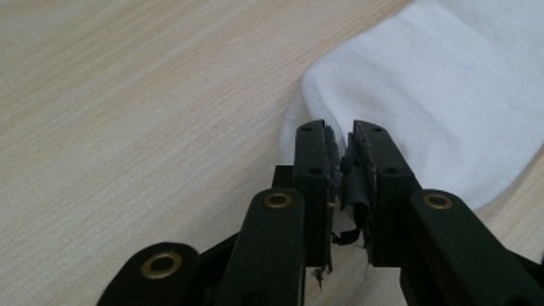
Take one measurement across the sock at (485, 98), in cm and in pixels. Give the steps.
Real size: about 7.9 cm
Edges: (413, 4), (530, 157)
Apparent size = sqrt((530 - 413)^2 + (157 - 4)^2) = 193 px
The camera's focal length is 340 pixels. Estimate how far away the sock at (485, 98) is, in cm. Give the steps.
Depth = focal length * real size / apparent size = 340 * 7.9 / 193 = 13.9 cm
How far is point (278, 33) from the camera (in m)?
0.151
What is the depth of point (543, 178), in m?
0.133
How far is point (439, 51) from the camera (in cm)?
13.5
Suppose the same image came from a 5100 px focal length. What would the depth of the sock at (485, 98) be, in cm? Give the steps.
Depth = focal length * real size / apparent size = 5100 * 7.9 / 193 = 208.8 cm
